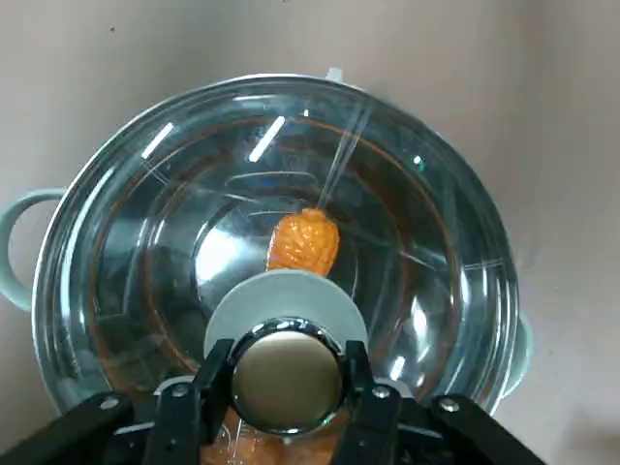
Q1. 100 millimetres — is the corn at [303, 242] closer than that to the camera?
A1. no

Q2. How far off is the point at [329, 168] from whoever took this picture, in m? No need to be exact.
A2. Roughly 0.23 metres from the viewpoint.

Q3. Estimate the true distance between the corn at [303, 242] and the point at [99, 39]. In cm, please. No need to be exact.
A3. Straight line: 24 centimetres.

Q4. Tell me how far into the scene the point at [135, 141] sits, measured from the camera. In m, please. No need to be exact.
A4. Maybe 0.18 metres.

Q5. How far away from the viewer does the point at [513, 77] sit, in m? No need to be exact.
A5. Its depth is about 0.33 metres.

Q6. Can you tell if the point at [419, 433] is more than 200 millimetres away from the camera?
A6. no

